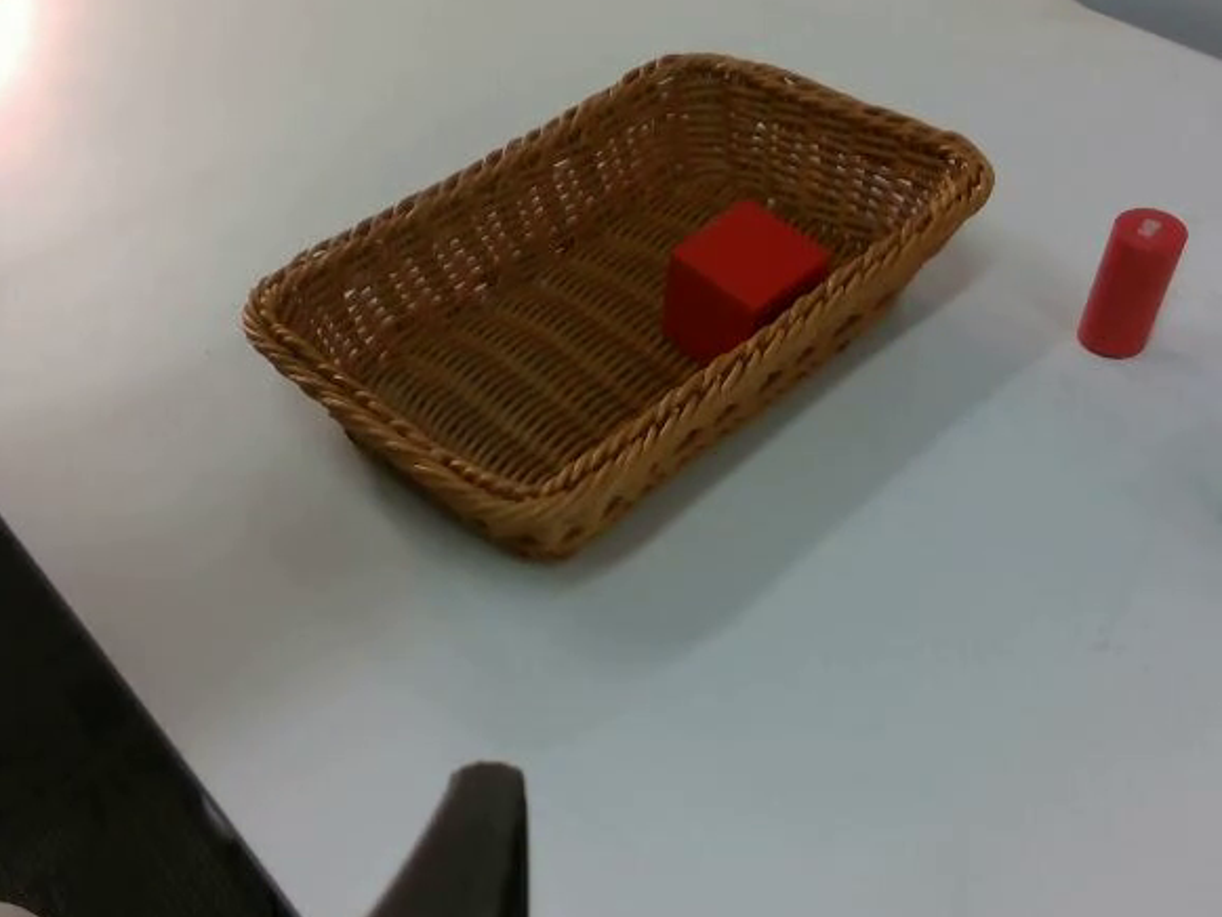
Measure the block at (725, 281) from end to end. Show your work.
Actual size ≈ 6.8 cm
Opposite edges: (663, 327), (795, 231)
Size in pixels = √((795 − 663)² + (327 − 231)²) = 163 px
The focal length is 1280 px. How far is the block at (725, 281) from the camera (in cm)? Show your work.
Distance from the camera = focal length × actual size ÷ size in pixels = 1280 × 6.8 ÷ 163 = 53.4 cm
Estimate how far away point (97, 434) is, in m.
0.564
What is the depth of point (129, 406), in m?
0.576
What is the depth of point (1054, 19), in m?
0.764
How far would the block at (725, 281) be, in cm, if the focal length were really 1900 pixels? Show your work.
Distance from the camera = focal length × actual size ÷ size in pixels = 1900 × 6.8 ÷ 163 = 79.3 cm
